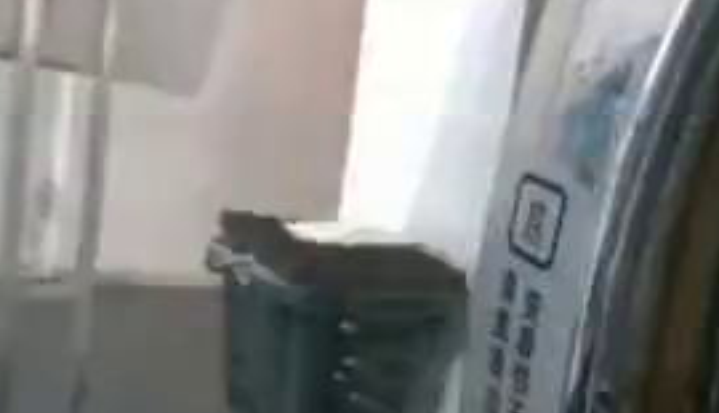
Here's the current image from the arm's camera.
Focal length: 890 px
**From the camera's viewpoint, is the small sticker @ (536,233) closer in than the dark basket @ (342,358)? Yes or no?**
Yes.

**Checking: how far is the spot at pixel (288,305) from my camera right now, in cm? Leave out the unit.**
155.7

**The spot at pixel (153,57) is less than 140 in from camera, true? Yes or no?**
Yes.

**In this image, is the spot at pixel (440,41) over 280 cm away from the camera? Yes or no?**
No.

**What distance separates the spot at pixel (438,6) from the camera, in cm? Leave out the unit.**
171.3

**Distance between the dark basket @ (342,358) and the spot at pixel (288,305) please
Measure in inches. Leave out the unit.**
5.7

